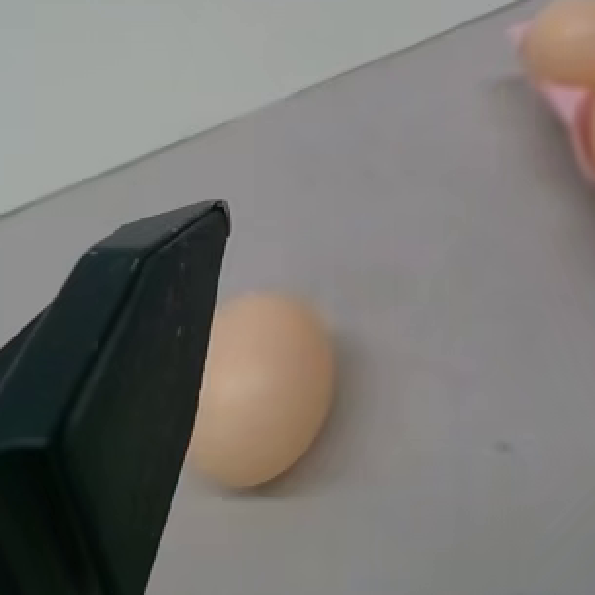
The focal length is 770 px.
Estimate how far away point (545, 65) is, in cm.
25.1
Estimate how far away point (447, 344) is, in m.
0.209
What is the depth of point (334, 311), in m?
0.220
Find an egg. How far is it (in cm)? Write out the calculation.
Pixel: (262, 389)
Edges: (250, 488), (285, 294)
Size in the image = sqrt((285 - 250)^2 + (488 - 294)^2) = 197 px
Real size: about 4.6 cm
Depth = focal length * real size / size in the image = 770 * 4.6 / 197 = 18.0 cm
